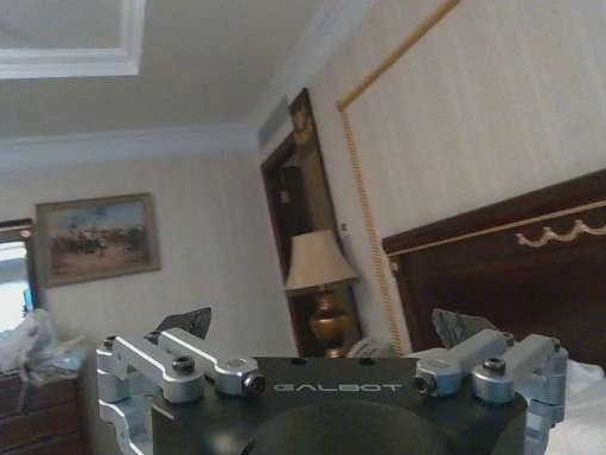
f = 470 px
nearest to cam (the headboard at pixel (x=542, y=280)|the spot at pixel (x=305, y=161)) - The headboard at pixel (x=542, y=280).
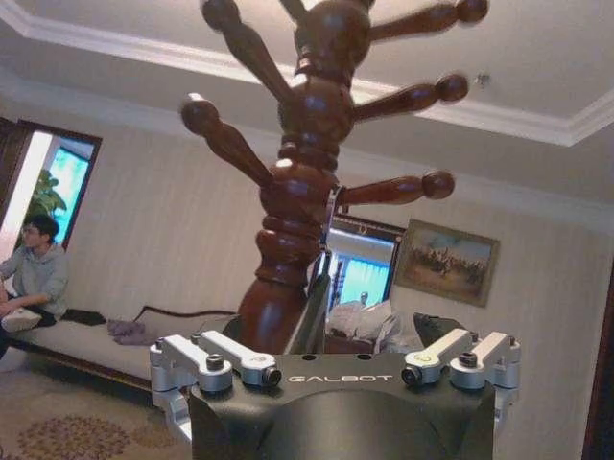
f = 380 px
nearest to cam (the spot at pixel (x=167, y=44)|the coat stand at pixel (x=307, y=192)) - The coat stand at pixel (x=307, y=192).
